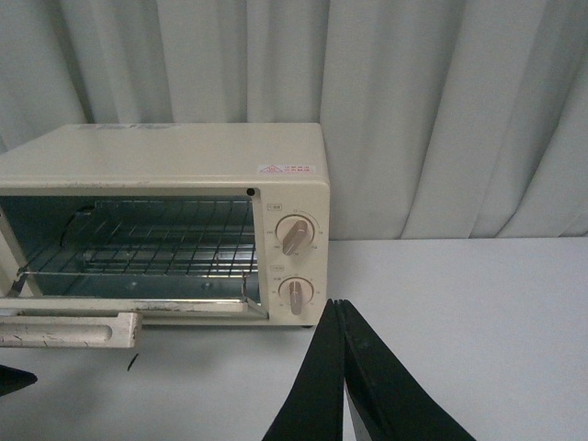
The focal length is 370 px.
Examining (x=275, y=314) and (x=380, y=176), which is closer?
(x=275, y=314)

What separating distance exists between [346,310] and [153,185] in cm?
28.1

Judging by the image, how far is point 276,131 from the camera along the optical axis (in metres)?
0.460

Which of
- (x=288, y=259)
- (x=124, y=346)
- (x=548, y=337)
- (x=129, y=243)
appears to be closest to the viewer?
(x=124, y=346)

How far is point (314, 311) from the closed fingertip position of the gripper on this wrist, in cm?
31.3

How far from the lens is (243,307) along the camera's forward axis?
0.895 feet

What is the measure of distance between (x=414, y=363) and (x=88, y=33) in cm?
56.5

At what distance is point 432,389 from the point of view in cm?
38.0

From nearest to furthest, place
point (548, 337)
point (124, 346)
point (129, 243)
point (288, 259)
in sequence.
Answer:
point (124, 346) < point (288, 259) < point (548, 337) < point (129, 243)

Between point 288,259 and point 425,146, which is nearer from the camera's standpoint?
point 288,259

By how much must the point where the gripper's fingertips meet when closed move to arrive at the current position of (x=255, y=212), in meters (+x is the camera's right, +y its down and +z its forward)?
(-0.044, -0.034, 0.243)

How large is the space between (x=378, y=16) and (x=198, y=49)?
0.219 meters

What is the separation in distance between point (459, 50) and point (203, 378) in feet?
1.556

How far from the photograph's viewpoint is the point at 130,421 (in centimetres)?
34.8

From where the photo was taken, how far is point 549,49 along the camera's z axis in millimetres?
445

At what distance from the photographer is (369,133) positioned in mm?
509

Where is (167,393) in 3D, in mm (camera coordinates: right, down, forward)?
(-131, 174, 374)

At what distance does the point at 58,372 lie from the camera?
0.394 meters

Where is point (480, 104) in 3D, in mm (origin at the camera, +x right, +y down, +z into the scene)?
(236, -153, 461)

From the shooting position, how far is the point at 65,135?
46.2cm

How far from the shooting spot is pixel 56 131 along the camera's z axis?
47.6 cm

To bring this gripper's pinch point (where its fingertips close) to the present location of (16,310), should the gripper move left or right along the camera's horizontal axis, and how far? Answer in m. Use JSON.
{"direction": "left", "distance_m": 0.223}

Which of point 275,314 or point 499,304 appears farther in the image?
point 499,304

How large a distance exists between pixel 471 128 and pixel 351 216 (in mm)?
214

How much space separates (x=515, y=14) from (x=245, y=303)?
427 mm

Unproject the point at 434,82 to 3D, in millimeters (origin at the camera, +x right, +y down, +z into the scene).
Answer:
(183, -188, 478)

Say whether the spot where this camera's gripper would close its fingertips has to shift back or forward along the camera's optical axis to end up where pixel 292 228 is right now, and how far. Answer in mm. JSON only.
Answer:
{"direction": "forward", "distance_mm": 242}
